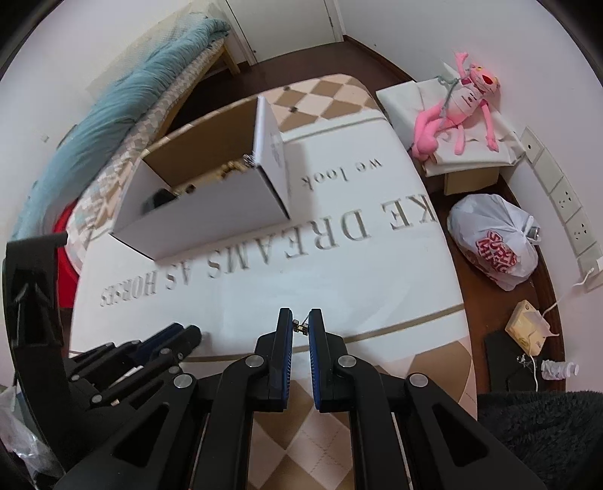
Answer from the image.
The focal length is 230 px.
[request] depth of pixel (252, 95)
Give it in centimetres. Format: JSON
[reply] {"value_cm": 127.2}
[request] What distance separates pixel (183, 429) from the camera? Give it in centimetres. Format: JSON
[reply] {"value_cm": 4.8}
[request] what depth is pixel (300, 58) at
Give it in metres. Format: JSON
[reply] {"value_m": 1.439}
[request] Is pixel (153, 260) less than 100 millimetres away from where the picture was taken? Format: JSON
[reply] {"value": false}
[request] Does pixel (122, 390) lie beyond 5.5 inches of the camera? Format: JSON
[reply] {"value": false}
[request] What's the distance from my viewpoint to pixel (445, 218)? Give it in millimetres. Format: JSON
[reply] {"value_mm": 611}
